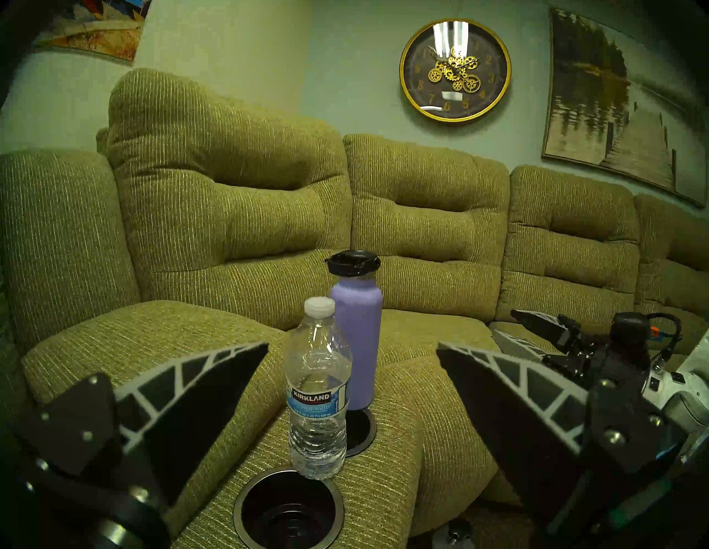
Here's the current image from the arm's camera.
**Question:** Tell me how far into the scene the console near (387, 437) sits, measured from the camera. Answer in inches.
**Answer:** 13.5

**Question:** I want to know how far the cup holders near (287, 509) is from the camera. Answer in inches.
**Answer:** 10.1

**Question:** How far does the camera sit from the spot at (550, 128)? Answer in inches.
**Answer:** 49.3

**Question:** How much distance separates the camera from the spot at (523, 86)? Answer in inches.
**Answer:** 49.5

**Question:** What depth does the camera see the spot at (287, 280) at? Answer in inches.
**Answer:** 29.7

